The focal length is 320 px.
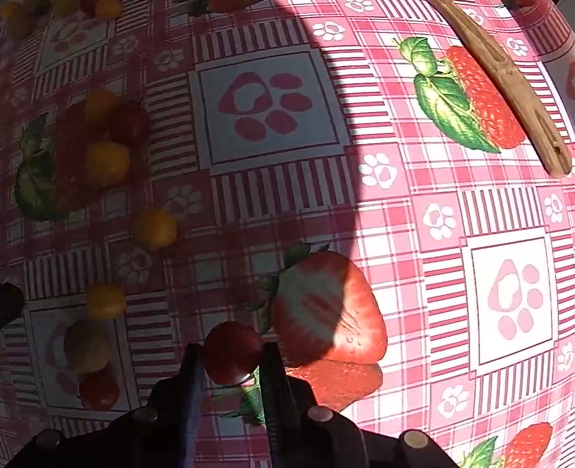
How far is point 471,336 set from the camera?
143 millimetres

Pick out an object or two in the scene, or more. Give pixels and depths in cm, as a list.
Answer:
- red tomato (232,353): 10.2 cm

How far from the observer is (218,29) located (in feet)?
0.55

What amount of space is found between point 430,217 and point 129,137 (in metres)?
0.15

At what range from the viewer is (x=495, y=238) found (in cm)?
15.0

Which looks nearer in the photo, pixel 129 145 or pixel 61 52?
pixel 129 145

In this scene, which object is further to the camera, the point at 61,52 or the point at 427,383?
the point at 61,52

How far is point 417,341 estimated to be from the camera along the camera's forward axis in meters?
0.14

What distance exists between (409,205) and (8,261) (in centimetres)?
23.7

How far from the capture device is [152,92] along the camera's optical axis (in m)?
0.16

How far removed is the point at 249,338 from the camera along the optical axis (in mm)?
106

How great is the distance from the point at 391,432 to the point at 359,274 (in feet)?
0.27

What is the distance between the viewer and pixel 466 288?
0.482 feet

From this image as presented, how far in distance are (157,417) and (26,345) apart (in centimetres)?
14.8

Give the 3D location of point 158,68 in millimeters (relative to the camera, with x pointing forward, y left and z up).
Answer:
(164, 72, 102)

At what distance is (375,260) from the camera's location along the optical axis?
0.15 metres

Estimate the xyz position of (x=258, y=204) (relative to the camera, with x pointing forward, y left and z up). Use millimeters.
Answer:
(152, 14, 14)

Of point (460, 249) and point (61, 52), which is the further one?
point (61, 52)
